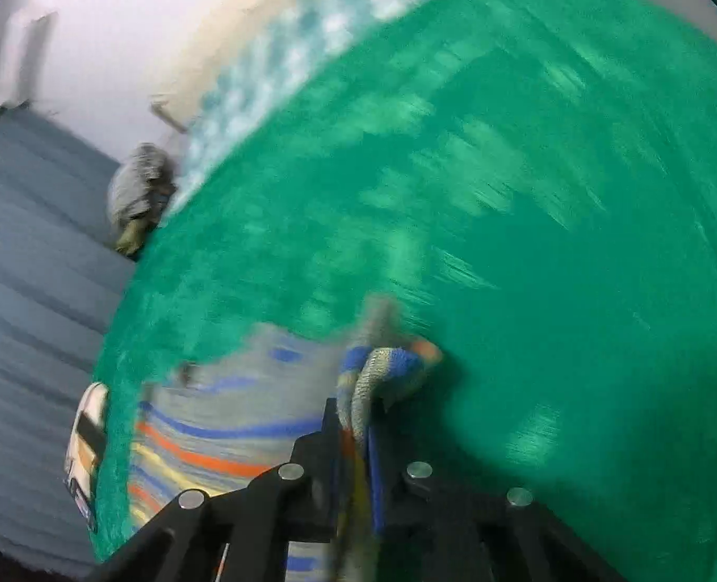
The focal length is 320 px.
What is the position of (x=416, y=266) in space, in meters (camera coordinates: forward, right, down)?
(0.165, 0.030, -0.013)

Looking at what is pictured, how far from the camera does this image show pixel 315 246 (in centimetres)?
23.8

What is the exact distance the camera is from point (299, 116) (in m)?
0.489

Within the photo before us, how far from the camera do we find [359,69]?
0.410 m

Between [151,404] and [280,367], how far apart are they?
25.4 centimetres

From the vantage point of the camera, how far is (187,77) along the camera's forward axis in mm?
1182

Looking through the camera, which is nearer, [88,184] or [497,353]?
[497,353]

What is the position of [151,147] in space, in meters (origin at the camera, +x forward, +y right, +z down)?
(1.766, -1.418, -1.048)

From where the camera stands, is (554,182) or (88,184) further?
(88,184)

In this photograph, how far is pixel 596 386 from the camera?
86 millimetres

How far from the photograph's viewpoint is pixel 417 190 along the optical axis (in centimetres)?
19.1

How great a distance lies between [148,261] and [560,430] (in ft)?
3.888

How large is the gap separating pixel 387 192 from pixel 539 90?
132 mm

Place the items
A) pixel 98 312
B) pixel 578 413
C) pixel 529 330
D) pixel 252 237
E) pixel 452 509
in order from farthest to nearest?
pixel 98 312 > pixel 252 237 > pixel 529 330 > pixel 578 413 > pixel 452 509

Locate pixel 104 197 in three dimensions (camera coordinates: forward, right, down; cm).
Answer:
(174.8, -182.7, -74.0)

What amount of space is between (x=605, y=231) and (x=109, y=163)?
2.803 meters

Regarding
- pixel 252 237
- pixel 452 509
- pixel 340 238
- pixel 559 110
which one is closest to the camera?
pixel 452 509

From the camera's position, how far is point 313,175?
1.002ft

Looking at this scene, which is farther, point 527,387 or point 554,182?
point 554,182

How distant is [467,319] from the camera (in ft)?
0.435

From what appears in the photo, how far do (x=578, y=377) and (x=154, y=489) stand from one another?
35.5cm

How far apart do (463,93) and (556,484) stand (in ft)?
0.837

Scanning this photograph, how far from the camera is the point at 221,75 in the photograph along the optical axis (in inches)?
44.98
